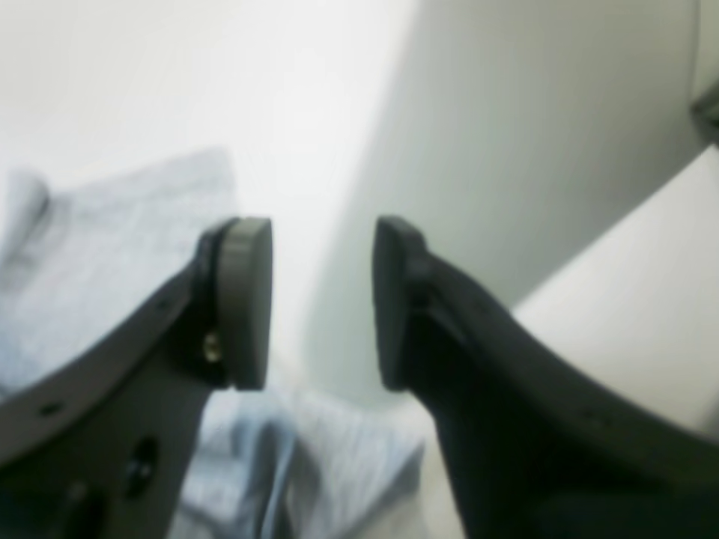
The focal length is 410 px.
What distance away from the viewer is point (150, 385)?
67 millimetres

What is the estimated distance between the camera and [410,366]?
0.097m

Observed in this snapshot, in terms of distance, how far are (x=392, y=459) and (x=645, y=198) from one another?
217 mm

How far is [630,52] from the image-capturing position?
11.42 inches

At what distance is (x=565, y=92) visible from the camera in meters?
0.280

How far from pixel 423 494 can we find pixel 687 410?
14.9 cm

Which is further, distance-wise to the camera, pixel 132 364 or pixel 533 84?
pixel 533 84

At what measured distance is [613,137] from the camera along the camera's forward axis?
0.274 metres

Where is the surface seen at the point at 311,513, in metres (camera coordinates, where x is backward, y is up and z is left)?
(-0.208, -0.126, 0.025)

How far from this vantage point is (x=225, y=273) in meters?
0.085

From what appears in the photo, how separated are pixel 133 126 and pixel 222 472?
222mm

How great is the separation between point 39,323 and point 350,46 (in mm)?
265

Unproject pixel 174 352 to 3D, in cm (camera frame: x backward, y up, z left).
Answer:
(-7.5, -1.6, 3.6)

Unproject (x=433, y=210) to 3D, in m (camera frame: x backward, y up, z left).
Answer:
(-0.257, 0.036, -0.044)

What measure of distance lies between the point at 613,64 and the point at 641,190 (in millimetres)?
90

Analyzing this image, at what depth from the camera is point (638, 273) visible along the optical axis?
0.836ft

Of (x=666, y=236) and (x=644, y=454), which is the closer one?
(x=644, y=454)

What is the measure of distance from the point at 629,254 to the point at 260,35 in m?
0.274

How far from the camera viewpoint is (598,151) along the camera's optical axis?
272mm

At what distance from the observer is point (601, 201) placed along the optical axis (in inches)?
10.39

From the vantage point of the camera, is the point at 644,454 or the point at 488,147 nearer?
the point at 644,454
